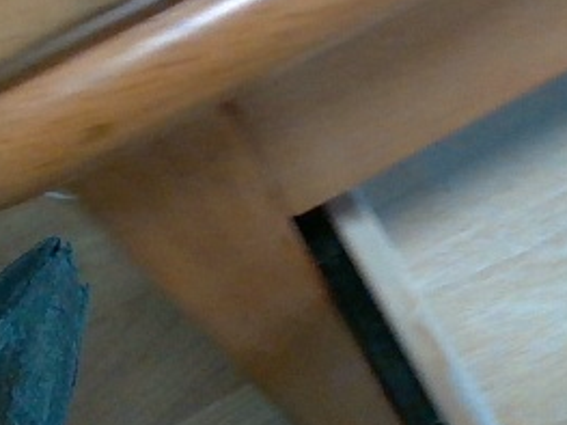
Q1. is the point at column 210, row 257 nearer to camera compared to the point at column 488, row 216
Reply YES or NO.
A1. YES.

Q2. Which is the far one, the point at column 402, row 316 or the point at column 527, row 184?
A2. the point at column 527, row 184

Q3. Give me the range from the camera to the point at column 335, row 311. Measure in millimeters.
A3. 276mm from the camera.

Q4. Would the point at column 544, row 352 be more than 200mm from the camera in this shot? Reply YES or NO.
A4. YES.

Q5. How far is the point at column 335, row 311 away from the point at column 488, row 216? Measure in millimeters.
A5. About 85mm.

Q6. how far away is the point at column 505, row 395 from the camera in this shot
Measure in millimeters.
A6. Roughly 299mm.

